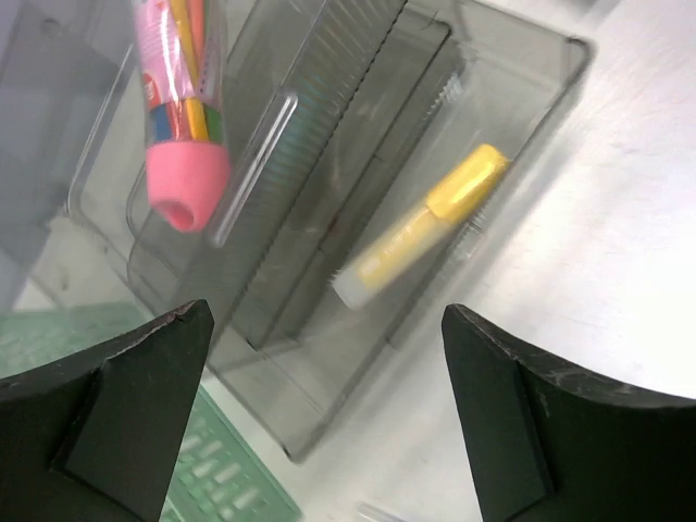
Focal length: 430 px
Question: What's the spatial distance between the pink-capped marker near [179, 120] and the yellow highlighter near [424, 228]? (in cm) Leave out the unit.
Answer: 13.4

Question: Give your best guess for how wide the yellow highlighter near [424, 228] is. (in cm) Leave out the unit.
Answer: 2.3

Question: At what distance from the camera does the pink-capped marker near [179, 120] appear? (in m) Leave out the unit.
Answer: 0.203

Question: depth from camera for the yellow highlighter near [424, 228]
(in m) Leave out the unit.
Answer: 0.229

